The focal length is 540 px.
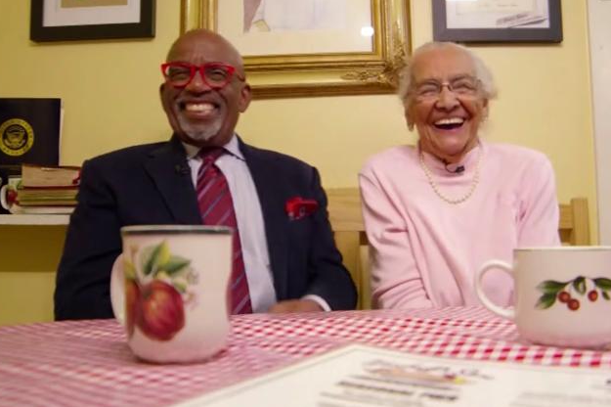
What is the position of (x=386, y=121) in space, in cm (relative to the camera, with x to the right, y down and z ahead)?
(24, -24, 156)

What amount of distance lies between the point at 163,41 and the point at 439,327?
135 centimetres

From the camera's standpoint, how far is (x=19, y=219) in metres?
1.42

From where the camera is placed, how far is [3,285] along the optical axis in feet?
5.45

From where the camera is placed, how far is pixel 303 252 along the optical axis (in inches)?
50.1

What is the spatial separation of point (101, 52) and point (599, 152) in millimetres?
1502

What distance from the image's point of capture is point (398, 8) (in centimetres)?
154

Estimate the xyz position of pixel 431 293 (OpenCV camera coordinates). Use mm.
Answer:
(278, 199, 1190)

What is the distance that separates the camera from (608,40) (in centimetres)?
153

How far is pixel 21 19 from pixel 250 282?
46.4 inches

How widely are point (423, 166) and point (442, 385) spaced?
3.31ft

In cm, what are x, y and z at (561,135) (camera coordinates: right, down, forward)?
(74, -20, 154)

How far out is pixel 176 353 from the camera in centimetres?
43

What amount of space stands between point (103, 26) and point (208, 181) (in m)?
0.72

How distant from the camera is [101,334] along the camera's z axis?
609 millimetres

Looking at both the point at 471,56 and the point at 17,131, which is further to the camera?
the point at 17,131

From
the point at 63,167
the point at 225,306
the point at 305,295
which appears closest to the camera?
the point at 225,306

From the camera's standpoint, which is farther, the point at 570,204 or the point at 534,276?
the point at 570,204

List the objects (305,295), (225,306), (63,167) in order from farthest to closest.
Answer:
(63,167)
(305,295)
(225,306)

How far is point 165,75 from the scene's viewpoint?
1.33 m

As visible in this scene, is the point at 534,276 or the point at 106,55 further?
the point at 106,55

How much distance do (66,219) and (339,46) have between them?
0.88 metres

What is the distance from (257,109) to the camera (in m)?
1.60
